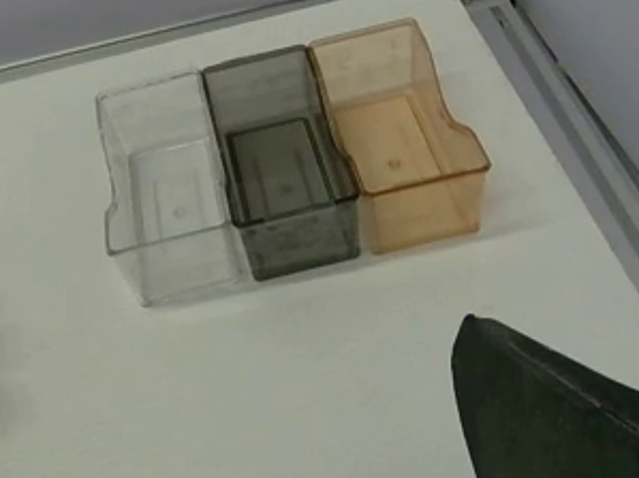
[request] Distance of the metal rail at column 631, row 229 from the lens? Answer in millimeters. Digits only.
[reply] 589
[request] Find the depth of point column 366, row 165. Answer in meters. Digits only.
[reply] 0.610
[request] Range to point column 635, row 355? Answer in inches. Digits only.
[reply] 20.2
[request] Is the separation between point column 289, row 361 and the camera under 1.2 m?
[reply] Yes
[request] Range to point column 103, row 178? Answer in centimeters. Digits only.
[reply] 63.9
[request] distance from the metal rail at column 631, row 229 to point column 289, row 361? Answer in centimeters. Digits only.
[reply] 24.6
